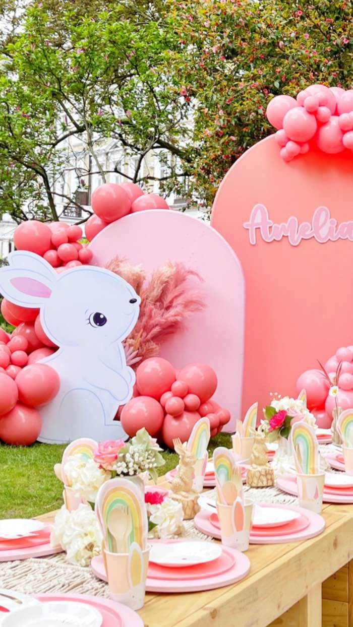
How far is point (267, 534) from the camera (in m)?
1.780
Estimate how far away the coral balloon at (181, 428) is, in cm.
494.5
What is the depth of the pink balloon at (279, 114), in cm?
571.1
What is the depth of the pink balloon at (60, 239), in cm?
566.8
